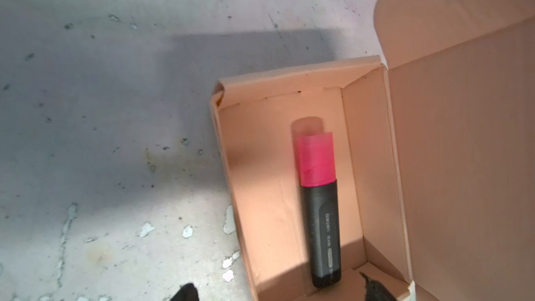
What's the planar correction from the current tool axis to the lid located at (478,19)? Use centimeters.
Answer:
Right by 7.5 centimeters, up by 9.0 centimeters.
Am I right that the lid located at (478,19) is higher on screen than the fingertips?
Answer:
Yes.
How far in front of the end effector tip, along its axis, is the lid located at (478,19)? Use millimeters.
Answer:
About 38 millimeters.
